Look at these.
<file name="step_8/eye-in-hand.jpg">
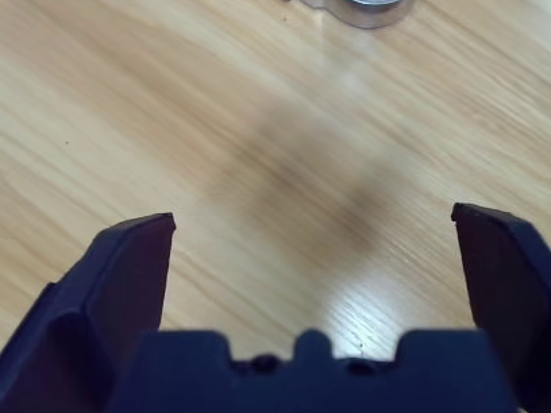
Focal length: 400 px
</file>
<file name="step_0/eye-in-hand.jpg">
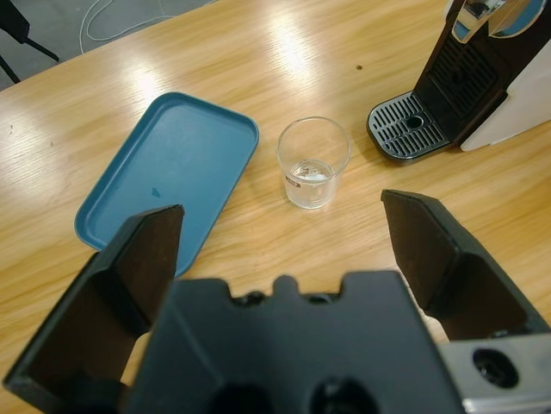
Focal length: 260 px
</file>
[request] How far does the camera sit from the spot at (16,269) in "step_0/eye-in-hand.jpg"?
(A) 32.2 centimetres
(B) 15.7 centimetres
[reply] (A) 32.2 centimetres
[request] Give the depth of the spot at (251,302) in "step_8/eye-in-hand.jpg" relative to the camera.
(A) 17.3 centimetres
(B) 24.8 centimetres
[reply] (B) 24.8 centimetres
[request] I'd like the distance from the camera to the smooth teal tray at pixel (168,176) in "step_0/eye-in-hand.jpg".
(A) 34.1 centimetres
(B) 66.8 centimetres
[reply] (A) 34.1 centimetres
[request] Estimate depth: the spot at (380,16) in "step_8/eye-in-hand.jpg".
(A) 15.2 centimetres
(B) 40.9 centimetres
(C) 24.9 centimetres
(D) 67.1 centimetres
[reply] (C) 24.9 centimetres
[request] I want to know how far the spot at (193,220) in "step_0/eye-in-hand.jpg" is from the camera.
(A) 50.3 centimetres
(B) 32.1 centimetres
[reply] (B) 32.1 centimetres
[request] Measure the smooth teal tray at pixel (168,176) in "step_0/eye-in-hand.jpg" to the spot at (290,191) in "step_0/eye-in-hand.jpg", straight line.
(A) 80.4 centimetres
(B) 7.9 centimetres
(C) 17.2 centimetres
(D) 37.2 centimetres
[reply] (C) 17.2 centimetres
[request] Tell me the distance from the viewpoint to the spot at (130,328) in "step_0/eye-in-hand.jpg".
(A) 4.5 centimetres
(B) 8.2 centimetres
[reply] (B) 8.2 centimetres
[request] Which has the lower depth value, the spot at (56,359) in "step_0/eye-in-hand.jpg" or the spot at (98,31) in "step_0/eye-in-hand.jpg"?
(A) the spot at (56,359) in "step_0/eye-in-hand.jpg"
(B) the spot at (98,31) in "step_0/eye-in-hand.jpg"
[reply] (A) the spot at (56,359) in "step_0/eye-in-hand.jpg"
